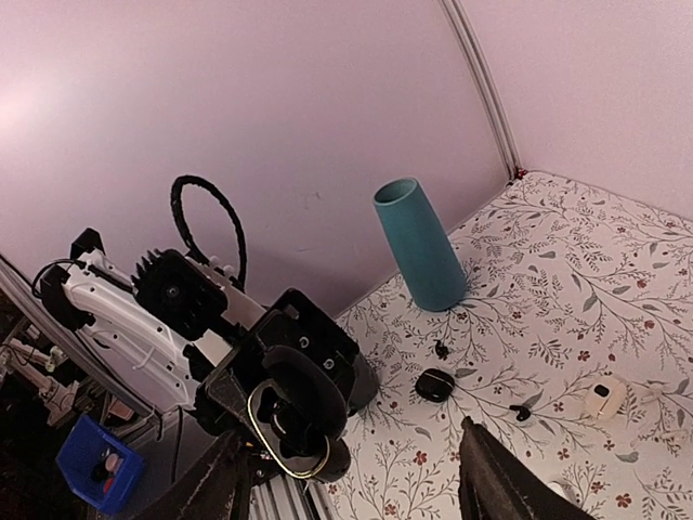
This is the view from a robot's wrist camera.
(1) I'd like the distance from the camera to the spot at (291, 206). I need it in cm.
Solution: 67.6 cm
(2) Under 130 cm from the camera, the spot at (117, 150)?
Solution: yes
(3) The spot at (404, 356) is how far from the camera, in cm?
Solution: 56.1 cm
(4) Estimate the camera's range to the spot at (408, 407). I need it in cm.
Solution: 48.5 cm
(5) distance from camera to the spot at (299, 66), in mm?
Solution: 586 mm
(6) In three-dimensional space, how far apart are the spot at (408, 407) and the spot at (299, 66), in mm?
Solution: 580 mm
